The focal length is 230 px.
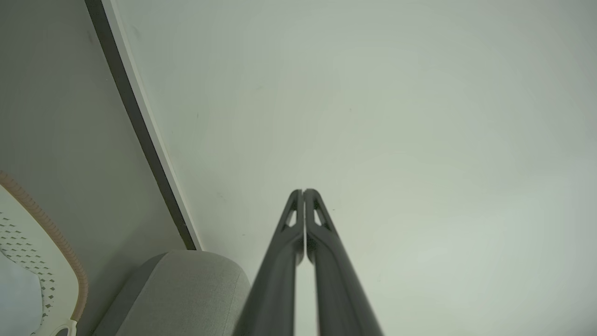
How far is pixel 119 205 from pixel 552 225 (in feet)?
4.752

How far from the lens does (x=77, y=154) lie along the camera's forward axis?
475mm

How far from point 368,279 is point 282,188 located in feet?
2.045

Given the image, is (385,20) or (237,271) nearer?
(385,20)

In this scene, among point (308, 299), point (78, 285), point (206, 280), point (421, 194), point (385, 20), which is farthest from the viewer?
point (308, 299)

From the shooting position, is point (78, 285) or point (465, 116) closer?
point (78, 285)

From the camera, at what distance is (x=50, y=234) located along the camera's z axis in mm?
302

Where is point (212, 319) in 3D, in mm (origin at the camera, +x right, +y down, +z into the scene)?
(-204, 332, 521)

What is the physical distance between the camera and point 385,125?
0.623 metres

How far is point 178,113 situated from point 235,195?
306mm

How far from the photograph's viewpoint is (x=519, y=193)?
2.378ft

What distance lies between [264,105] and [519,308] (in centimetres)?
164.3

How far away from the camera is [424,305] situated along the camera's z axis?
1.137 m

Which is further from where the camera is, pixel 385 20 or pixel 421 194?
pixel 421 194

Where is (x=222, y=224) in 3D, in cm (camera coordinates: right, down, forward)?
(-29.2, 17.6, 85.7)

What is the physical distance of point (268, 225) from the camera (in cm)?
85.0

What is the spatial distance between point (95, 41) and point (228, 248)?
0.772 meters

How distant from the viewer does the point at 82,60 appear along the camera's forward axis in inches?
18.77

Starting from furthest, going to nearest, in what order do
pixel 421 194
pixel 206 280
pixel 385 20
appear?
1. pixel 421 194
2. pixel 206 280
3. pixel 385 20

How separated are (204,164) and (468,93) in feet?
2.499

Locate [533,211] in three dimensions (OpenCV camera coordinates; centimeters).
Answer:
(82.4, 11.6, 76.4)

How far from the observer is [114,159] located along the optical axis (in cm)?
57.5

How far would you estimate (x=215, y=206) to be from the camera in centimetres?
80.3
